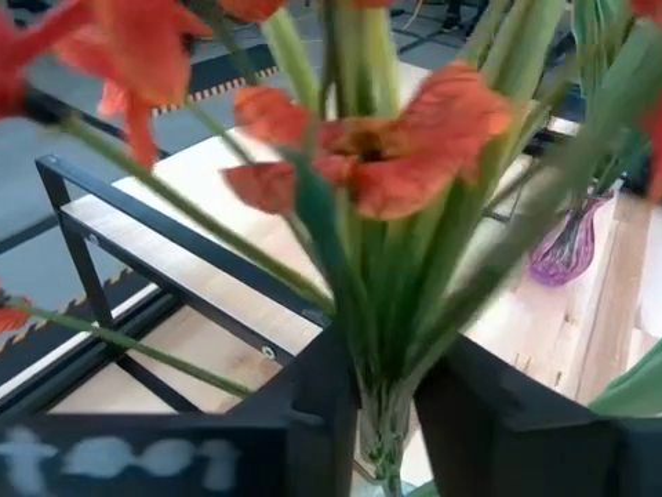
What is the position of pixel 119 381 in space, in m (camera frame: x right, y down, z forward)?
(-0.163, 0.103, 0.347)

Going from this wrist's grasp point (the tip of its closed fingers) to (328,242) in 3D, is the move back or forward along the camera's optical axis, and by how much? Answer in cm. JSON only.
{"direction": "back", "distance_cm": 3.0}

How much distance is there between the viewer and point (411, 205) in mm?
70

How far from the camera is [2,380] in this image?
32.1cm

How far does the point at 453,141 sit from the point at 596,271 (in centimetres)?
50.6

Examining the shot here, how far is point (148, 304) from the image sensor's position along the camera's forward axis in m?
0.389

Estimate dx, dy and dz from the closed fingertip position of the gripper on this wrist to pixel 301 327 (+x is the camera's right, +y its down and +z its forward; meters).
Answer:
(-0.028, 0.018, 0.106)

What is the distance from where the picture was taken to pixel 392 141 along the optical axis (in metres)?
0.074

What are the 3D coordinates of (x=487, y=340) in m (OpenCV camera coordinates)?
(0.144, 0.085, 0.405)

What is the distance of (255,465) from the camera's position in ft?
0.116

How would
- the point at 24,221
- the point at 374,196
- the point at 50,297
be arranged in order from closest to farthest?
the point at 374,196, the point at 50,297, the point at 24,221

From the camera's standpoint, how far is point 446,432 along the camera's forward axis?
2.95 inches

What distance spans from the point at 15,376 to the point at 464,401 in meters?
0.363

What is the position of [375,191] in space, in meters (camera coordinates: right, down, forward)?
(0.007, -0.009, 0.070)

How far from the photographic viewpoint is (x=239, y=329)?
21.6cm

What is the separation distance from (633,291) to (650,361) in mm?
406

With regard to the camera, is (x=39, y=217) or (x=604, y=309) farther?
(x=39, y=217)

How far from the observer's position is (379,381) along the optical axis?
8.8cm

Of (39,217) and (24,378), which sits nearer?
(24,378)

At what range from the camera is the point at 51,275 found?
161.9cm

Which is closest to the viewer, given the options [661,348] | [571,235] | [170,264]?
[661,348]

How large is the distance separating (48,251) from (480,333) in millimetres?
1773

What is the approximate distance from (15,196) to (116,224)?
2093 mm

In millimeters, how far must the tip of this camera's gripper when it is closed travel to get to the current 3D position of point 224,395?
271

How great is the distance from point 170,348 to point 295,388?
0.340 metres

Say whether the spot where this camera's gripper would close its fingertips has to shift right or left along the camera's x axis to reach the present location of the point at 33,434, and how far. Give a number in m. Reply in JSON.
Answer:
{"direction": "left", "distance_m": 0.038}

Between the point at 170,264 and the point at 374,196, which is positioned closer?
the point at 374,196
